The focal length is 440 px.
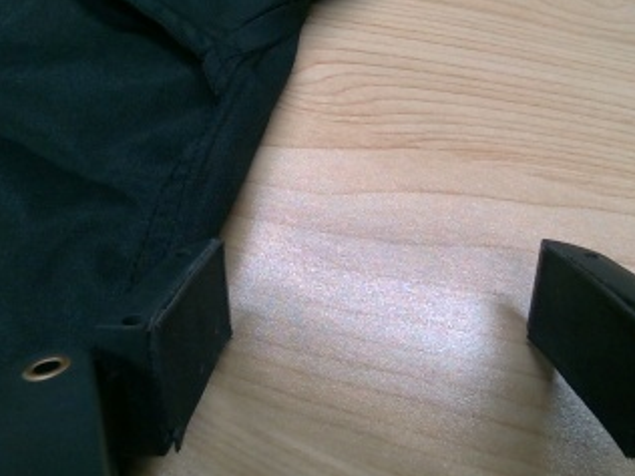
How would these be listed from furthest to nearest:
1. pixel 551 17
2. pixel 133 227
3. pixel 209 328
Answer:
pixel 551 17 > pixel 133 227 > pixel 209 328

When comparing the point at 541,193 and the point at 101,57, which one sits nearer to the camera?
the point at 541,193

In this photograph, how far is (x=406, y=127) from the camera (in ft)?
0.442

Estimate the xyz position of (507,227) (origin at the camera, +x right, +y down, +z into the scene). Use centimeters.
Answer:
(5.2, -0.3, 11.6)

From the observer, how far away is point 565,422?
92mm

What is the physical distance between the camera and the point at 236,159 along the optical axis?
0.122m

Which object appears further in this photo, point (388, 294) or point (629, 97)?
point (629, 97)

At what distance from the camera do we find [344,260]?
0.114m

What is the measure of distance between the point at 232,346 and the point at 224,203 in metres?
0.037

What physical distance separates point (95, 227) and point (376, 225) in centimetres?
6.9

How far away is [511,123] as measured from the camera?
13.4cm

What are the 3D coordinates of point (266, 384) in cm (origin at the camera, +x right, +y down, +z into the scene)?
(-1.1, 3.3, 10.0)

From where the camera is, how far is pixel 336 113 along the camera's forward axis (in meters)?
0.139

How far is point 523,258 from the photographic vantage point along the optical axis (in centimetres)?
11.1

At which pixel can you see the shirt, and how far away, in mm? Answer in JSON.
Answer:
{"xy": [45, 167], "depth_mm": 111}

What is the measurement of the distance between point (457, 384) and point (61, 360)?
3.06 inches

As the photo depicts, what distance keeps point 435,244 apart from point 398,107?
0.050 metres

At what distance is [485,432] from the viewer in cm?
9.2
